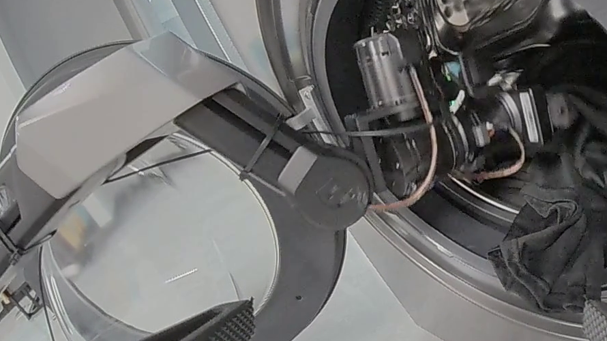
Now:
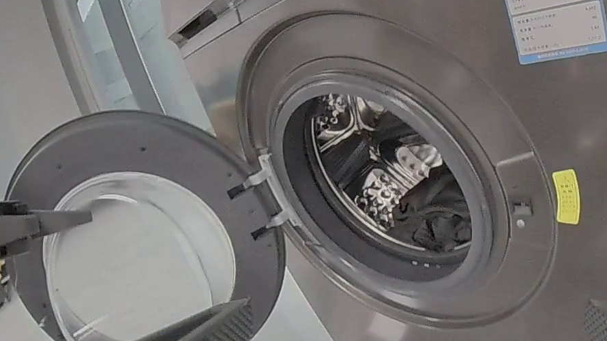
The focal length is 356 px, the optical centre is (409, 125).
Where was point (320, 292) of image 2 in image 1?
[394, 268]
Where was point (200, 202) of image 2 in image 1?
[220, 159]
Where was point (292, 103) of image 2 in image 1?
out of view
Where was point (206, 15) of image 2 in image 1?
out of view
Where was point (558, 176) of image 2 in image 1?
out of view
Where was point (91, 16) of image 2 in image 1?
out of view
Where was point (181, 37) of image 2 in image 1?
out of view
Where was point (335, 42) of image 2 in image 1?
out of view
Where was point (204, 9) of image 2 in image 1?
out of view
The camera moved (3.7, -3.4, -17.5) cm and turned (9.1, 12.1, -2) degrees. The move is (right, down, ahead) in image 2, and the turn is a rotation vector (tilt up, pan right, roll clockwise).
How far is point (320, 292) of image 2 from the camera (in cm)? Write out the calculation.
Match in image 1: (394, 268)
Lens distortion: too large to triangulate
Depth ≈ 61.4 cm
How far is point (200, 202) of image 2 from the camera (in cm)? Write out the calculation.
Match in image 1: (220, 159)
Lens distortion: too large to triangulate
Depth ≈ 45.6 cm
